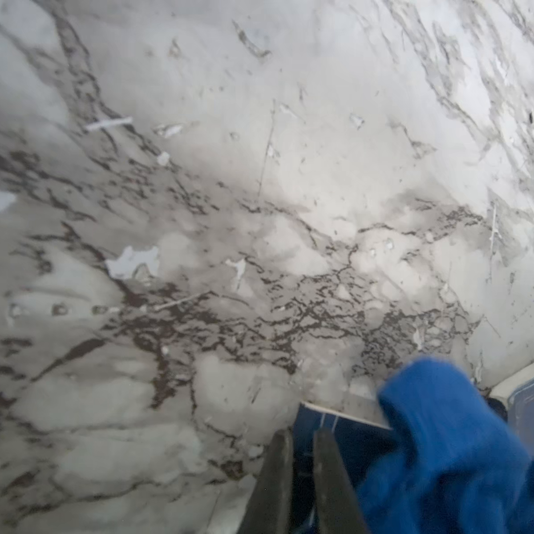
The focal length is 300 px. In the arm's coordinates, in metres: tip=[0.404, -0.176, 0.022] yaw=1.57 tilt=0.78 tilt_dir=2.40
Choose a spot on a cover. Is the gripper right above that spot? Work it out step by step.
Cover: pixel (345, 430)
Spot straight below the gripper: (295, 441)
Offset right in the picture: about 0.014 m
Offset up in the picture: about 0.003 m
Picture right, in the arm's axes = (cos(yaw), sin(yaw)) = (cos(1.57), sin(1.57)) = (0.001, 1.000)
Picture up, in the arm's axes = (-sin(yaw), cos(yaw)) = (-1.000, 0.001)
Move = offset right * picture right + offset up * picture up = 0.014 * (0.001, 1.000) + 0.003 * (-1.000, 0.001) = (-0.003, 0.014) m
New position = tip + move = (0.404, -0.176) + (-0.003, 0.014) = (0.401, -0.162) m
Length of the move = sqrt((-0.003)^2 + 0.014^2) = 0.014 m
Lined up (within 0.02 m)? 0.014 < 0.02, so yes
